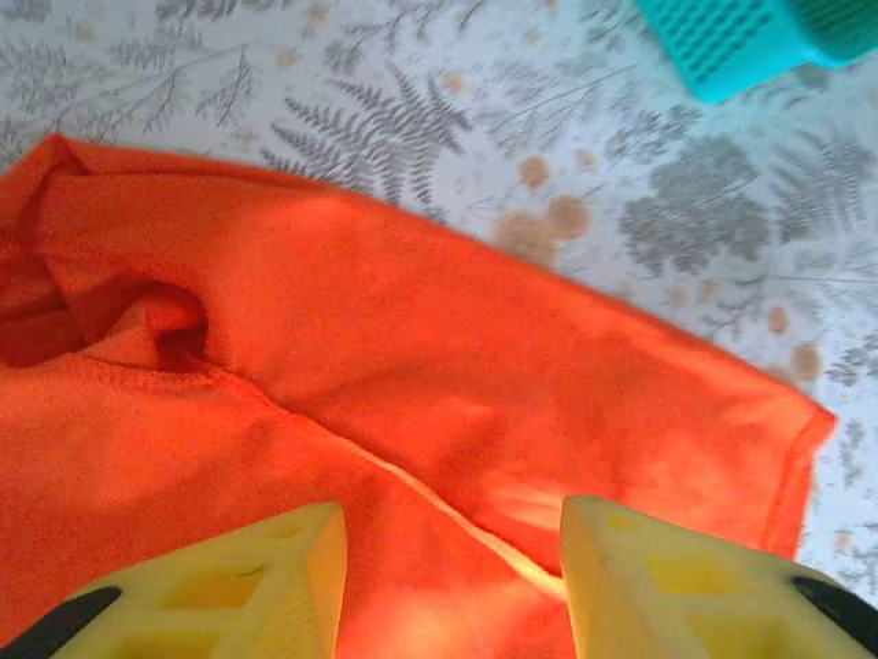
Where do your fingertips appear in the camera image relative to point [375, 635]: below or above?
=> above
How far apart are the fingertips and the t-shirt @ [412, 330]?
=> approximately 0.200 m
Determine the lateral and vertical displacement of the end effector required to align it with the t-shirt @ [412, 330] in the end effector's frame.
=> 0.020 m to the left and 0.055 m down
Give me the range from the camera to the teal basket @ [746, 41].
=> approximately 0.352 m
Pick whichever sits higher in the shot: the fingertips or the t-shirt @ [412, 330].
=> the t-shirt @ [412, 330]
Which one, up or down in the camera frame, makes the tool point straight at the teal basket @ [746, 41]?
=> up
